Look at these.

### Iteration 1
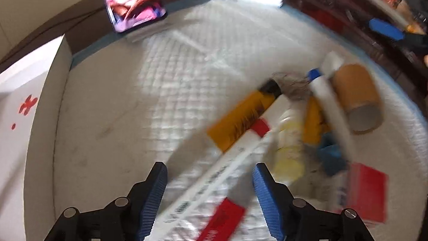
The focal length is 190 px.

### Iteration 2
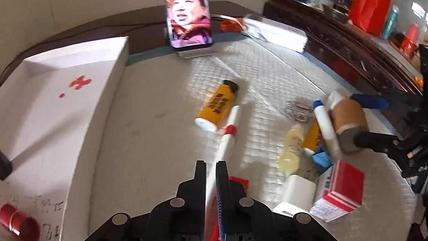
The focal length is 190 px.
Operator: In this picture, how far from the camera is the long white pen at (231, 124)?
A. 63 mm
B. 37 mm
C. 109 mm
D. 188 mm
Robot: D
